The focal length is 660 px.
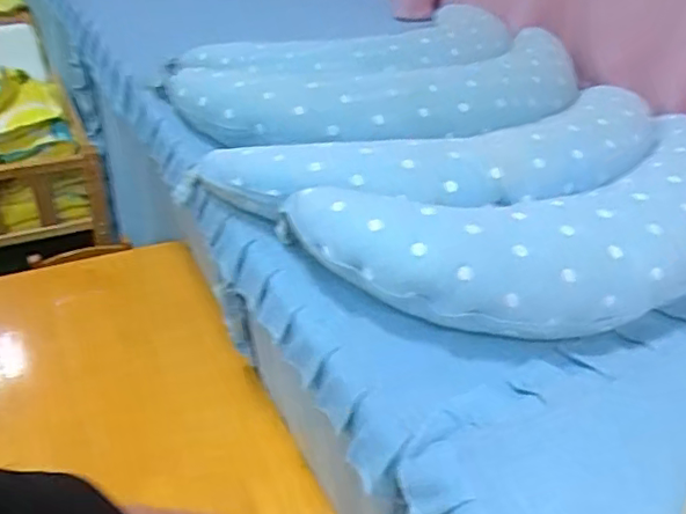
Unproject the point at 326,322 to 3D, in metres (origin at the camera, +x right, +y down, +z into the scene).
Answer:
(-0.025, 0.096, 0.969)

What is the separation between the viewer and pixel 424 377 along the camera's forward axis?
885 mm

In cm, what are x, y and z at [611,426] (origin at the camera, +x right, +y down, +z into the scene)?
(34.4, 21.7, 84.7)

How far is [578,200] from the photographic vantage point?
1041mm

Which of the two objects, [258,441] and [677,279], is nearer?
[677,279]

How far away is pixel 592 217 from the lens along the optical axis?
0.973m

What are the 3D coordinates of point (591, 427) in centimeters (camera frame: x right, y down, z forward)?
(31.6, 21.7, 84.0)

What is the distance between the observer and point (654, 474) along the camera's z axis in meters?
0.794

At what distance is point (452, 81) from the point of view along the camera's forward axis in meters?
1.300

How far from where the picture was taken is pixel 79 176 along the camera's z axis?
1.955m

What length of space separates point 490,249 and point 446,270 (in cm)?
6.9

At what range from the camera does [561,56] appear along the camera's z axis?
1.460 meters

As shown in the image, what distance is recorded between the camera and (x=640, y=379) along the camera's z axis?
35.68 inches

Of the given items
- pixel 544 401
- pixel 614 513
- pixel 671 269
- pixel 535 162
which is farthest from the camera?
pixel 535 162

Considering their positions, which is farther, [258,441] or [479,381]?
[258,441]

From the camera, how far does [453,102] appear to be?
4.175 ft

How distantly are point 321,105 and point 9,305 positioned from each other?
79.0cm

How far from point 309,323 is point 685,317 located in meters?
0.588

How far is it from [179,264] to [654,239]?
1.023 m

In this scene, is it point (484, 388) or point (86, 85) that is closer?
point (484, 388)

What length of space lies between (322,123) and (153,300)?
2.123 ft

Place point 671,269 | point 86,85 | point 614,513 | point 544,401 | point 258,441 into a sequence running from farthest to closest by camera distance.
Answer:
point 86,85
point 258,441
point 671,269
point 544,401
point 614,513

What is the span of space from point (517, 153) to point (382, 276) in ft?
1.176
